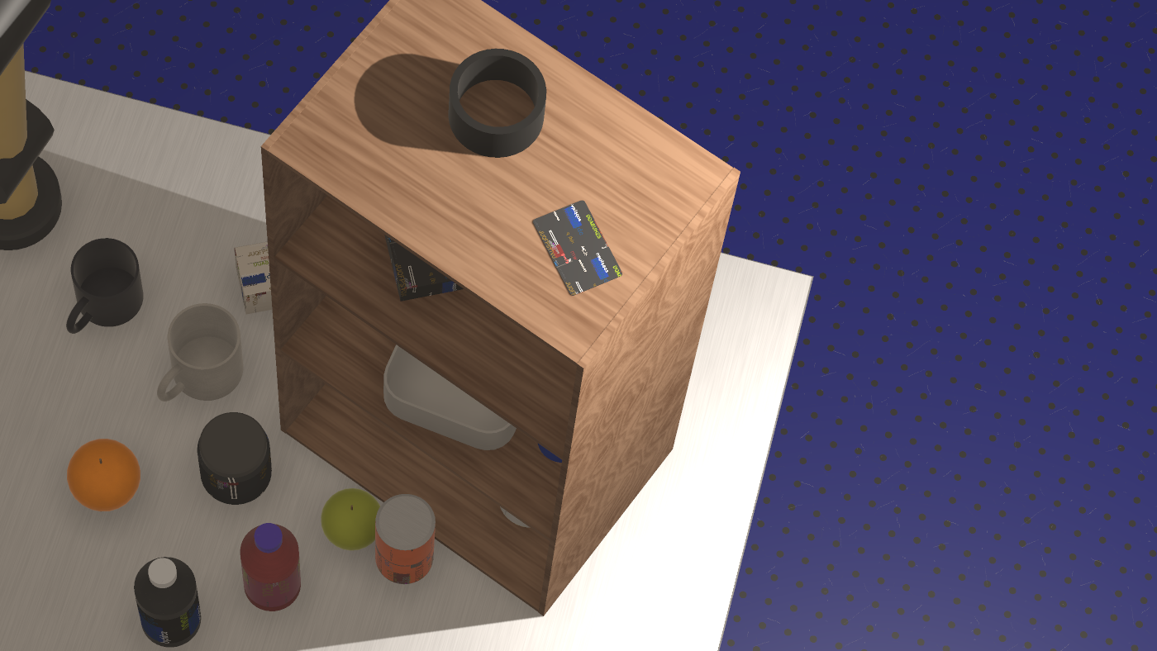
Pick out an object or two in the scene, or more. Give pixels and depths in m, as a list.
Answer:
- bottle [270,567]: 3.343 m
- mug [105,284]: 3.599 m

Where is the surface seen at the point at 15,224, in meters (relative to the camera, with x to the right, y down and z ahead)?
(-0.659, -0.118, 3.590)

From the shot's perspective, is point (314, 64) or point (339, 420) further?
point (314, 64)

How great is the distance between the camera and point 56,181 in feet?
11.870

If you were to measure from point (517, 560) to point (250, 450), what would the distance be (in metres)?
0.329

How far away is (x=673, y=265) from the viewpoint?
2903mm

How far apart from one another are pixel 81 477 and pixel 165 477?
0.378 feet

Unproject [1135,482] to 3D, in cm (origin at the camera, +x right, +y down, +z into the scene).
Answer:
(79.0, 22.2, 435.7)

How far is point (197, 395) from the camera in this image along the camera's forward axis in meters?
3.540

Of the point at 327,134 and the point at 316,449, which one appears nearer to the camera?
the point at 327,134

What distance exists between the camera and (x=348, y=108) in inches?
114.77

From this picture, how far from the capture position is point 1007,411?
4.389 meters

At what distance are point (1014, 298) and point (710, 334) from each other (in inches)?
38.00

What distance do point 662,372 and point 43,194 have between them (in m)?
0.851

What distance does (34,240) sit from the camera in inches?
142.01

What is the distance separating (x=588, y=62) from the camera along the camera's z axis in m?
4.579

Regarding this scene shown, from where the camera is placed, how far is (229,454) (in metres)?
3.425

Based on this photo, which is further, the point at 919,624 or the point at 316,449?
the point at 919,624
